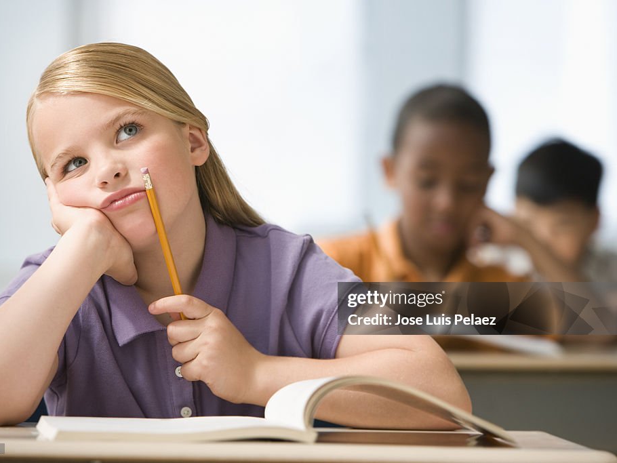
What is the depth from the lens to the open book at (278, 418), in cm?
141.4
